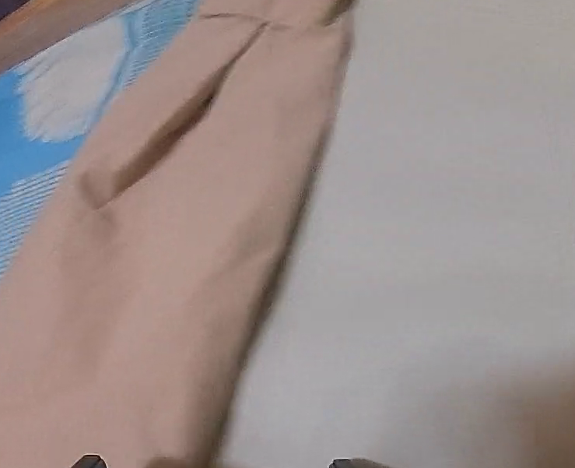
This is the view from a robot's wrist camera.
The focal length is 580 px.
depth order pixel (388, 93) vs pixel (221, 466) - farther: pixel (388, 93)
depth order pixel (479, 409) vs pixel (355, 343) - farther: pixel (355, 343)
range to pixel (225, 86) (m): 0.262
